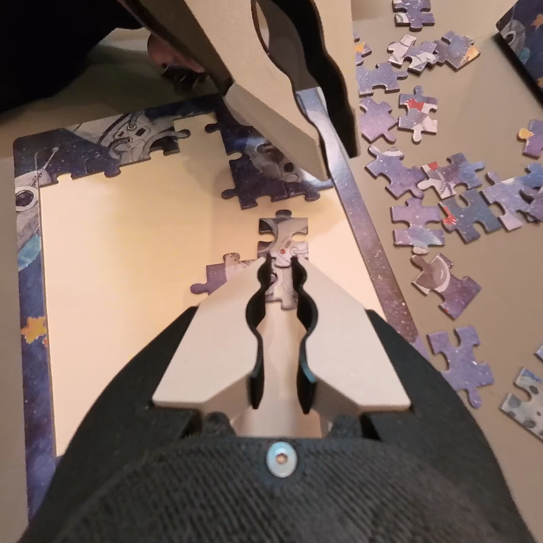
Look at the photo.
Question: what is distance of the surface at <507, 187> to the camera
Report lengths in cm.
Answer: 16.6 centimeters

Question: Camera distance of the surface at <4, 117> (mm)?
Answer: 199 millimeters

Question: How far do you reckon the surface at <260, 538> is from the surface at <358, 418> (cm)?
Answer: 3.1 centimeters

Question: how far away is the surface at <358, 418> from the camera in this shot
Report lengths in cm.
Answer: 6.0 centimeters

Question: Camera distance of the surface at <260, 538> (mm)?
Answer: 39 millimeters

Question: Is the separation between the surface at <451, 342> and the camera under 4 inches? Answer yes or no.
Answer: no

